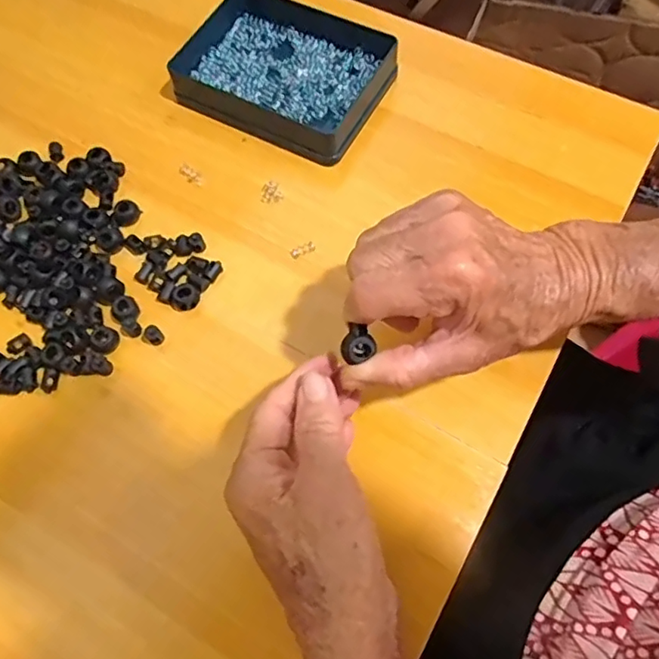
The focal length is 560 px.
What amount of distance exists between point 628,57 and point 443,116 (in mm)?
568

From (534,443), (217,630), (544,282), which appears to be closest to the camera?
(544,282)

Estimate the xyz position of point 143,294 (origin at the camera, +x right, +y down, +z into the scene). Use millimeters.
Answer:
(-125, -24, 377)

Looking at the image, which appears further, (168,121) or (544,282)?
(168,121)

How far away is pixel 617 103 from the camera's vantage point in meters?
0.42

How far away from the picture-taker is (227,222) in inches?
15.71

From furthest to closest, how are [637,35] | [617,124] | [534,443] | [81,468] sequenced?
1. [637,35]
2. [617,124]
3. [534,443]
4. [81,468]

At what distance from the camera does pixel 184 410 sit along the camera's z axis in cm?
34.5

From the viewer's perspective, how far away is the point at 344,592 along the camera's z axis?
0.22 metres

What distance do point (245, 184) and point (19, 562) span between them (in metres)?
0.28

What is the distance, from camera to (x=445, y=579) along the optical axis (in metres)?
0.30

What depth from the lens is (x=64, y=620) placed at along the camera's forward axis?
1.002 feet

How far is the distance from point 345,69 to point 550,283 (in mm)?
269

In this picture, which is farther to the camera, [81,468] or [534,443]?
[534,443]

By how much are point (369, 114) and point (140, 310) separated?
0.772 feet

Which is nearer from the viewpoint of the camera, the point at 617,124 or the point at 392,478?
the point at 392,478

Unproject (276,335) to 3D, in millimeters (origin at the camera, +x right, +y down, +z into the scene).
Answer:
(-35, 4, 366)

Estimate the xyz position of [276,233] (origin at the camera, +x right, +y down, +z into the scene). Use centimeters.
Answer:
(-3.8, -6.8, 39.4)

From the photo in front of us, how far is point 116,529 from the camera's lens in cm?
32.3

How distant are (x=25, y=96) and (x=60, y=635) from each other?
0.40m

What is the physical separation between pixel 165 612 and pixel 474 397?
0.698 feet

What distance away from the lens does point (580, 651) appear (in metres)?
0.28

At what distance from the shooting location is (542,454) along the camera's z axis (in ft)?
1.23
